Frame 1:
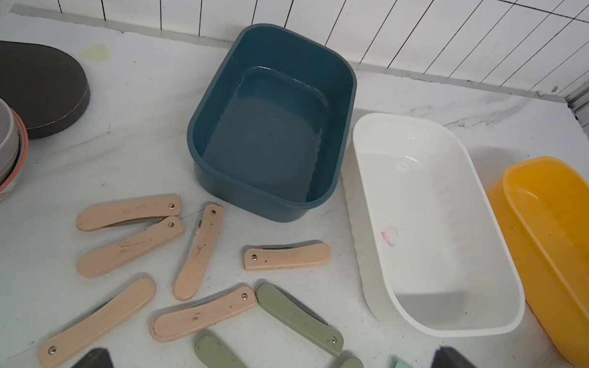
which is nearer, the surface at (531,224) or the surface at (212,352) Going with the surface at (212,352).
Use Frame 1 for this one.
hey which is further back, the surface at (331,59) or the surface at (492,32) The surface at (492,32) is further away.
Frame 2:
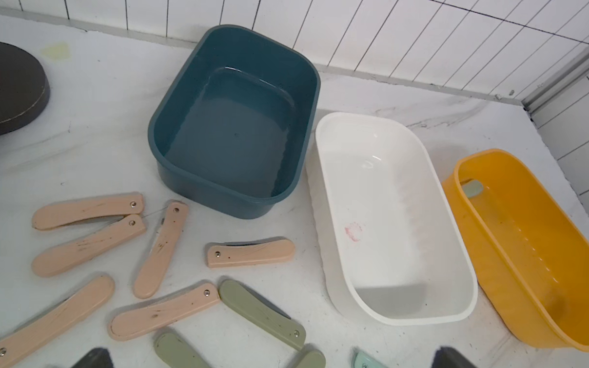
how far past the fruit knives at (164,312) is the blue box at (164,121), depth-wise It's 0.048 metres deeper.
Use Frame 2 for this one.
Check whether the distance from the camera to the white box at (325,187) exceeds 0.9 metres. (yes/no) No
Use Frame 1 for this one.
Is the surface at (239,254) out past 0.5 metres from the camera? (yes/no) No
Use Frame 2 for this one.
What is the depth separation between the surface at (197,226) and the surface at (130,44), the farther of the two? The surface at (130,44) is 0.086 metres farther back.
